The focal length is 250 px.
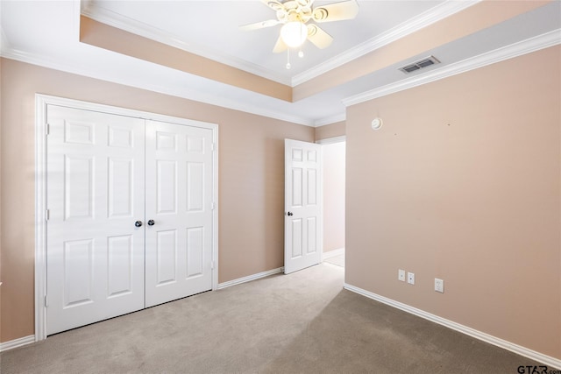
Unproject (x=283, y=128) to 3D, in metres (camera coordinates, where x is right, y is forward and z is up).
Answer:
(0.05, 4.04, 0.94)

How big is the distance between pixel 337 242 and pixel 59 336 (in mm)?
4310

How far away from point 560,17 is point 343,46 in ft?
5.04

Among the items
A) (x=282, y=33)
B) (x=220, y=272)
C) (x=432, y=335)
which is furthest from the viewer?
(x=220, y=272)

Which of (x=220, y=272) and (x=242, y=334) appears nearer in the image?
(x=242, y=334)

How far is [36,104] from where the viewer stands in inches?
87.9

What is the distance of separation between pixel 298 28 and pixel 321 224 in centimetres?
327

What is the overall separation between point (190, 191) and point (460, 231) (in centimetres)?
292

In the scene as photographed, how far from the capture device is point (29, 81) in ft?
7.29

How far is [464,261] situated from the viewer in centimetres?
237

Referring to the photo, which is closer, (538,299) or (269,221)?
(538,299)

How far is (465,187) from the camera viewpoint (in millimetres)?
2361

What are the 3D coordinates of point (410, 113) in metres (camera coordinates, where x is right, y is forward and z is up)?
(1.42, 2.76, 0.80)

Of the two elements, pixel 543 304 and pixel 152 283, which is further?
pixel 152 283

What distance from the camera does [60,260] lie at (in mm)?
2348

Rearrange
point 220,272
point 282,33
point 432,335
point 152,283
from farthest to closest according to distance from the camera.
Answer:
1. point 220,272
2. point 152,283
3. point 432,335
4. point 282,33

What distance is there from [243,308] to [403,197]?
2.17 meters

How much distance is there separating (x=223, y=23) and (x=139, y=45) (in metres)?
0.80

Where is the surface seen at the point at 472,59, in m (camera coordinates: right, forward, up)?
(1.70, 2.25, 1.13)

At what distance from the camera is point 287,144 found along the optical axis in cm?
389

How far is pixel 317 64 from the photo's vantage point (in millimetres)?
2922

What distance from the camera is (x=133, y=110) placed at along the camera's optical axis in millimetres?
2709

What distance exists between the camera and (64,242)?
2.36 m
